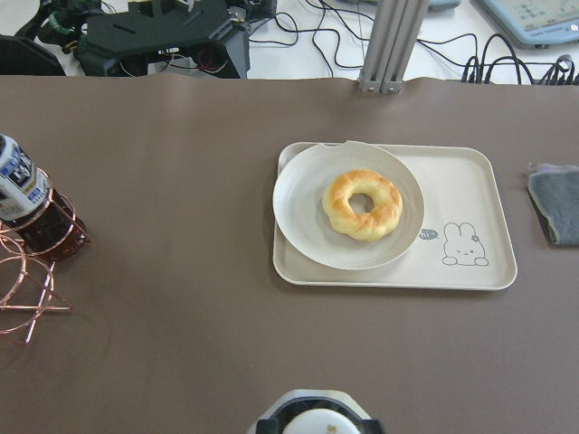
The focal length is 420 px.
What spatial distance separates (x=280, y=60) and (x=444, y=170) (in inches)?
16.47

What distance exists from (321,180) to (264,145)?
0.303 ft

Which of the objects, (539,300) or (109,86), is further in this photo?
(109,86)

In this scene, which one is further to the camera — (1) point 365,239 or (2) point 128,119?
(2) point 128,119

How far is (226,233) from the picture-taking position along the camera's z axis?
48.1 centimetres

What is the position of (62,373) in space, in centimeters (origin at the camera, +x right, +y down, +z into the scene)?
(-21.9, 14.9, 40.5)

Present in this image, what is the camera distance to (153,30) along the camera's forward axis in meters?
0.771

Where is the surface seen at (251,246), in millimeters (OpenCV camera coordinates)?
(-44, 30, 475)

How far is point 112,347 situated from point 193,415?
106 mm

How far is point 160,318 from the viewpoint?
0.434 meters

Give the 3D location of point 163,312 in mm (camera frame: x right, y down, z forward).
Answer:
(-131, 97, 437)

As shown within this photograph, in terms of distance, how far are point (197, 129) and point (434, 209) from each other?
31.8 centimetres

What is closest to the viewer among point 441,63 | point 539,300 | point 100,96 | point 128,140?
point 539,300

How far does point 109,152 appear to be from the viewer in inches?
21.09

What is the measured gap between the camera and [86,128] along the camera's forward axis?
0.554m

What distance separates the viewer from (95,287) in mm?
448

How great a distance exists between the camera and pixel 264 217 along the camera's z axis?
1.614 feet

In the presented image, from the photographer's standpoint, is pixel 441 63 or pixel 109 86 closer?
pixel 109 86

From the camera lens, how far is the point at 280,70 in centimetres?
78.7

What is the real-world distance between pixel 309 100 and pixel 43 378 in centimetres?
45.1

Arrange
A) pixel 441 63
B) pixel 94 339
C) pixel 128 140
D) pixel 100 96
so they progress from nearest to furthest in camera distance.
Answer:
pixel 94 339
pixel 128 140
pixel 100 96
pixel 441 63

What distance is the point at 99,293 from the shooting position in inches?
17.52

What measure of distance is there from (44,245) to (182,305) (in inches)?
6.01
